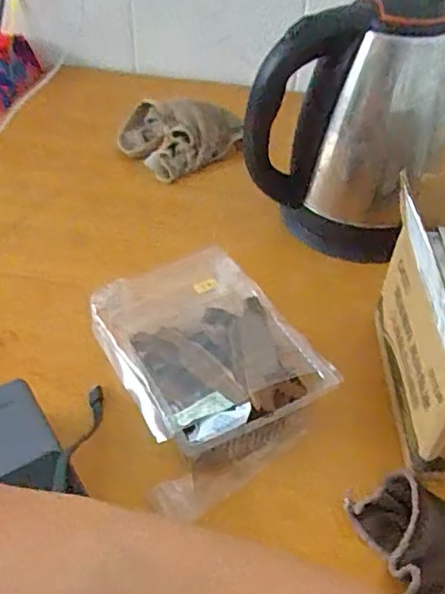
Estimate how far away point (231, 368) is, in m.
0.448
